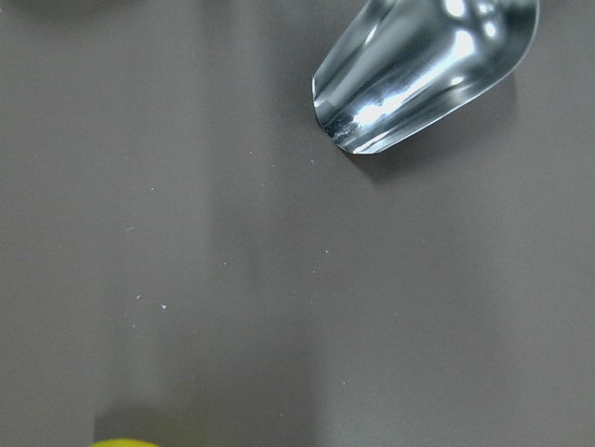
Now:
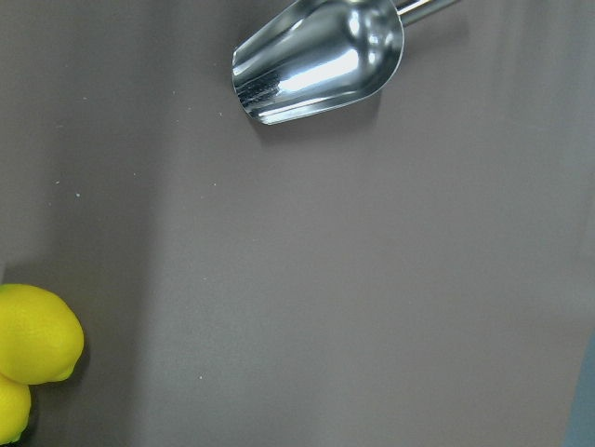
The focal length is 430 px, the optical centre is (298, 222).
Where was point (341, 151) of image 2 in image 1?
[480, 164]
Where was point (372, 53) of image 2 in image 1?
[490, 24]
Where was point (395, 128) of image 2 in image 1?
[544, 114]
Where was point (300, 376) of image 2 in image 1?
out of view
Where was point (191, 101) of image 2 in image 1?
[273, 158]
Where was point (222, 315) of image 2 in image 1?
[380, 429]
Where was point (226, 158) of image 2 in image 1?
[332, 214]
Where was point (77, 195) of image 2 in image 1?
[163, 306]
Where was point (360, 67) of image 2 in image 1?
[477, 48]
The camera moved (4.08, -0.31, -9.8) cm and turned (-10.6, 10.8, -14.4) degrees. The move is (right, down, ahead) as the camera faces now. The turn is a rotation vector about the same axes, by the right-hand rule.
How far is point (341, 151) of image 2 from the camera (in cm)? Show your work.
Same point in image 1: (480, 164)
Lens distortion: small
Corrected for the turn = (480, 164) rotated by (10.6, -10.8, 14.4) degrees = (413, 124)
Disparity in x = 413 - 341 = 72 px
Pixels from centre = 413 - 298 = 115 px
Depth = (focal length * move right - pixels from centre * move ahead) / disparity = (430 * 4.08 - 115 * (-9.8)) / 72 = (1754.4 - (-1127)) / 72 = 2881.4 / 72 = 40.0 cm
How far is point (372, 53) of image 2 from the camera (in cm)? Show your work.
Same point in image 1: (490, 24)
Lens distortion: small
Corrected for the turn = (490, 24) rotated by (10.6, -10.8, 14.4) degrees = (466, -14)
Disparity in x = 466 - 372 = 94 px
Pixels from centre = 466 - 298 = 168 px
Depth = (focal length * move right - pixels from centre * move ahead) / disparity = (430 * 4.08 - 168 * (-9.8)) / 94 = (1754.4 - (-1646.4)) / 94 = 3400.8 / 94 = 36.2 cm
